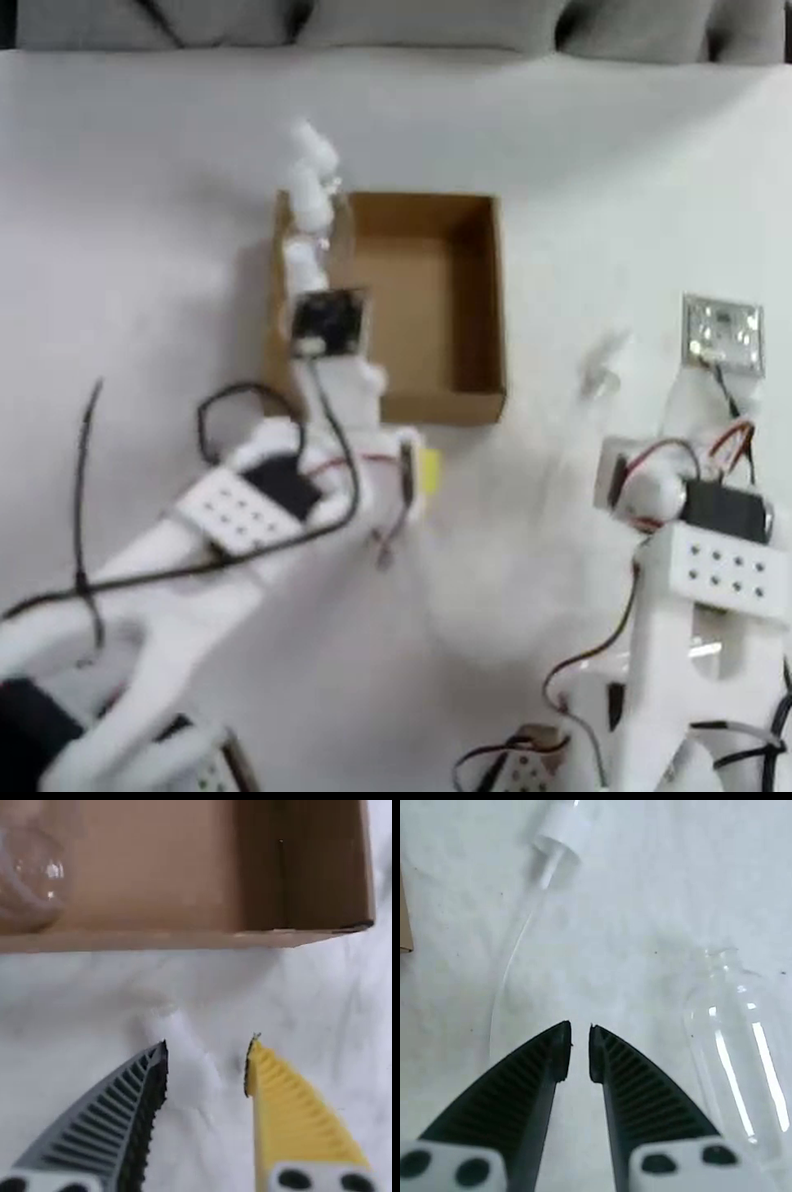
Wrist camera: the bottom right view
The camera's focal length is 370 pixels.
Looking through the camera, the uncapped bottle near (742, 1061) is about 0.190 meters away.
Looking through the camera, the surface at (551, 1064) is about 0.119 meters away.
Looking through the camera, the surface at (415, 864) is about 0.195 meters away.
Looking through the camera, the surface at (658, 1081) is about 0.107 meters away.
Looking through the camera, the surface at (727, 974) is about 0.192 meters away.
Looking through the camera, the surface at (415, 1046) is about 0.190 meters away.
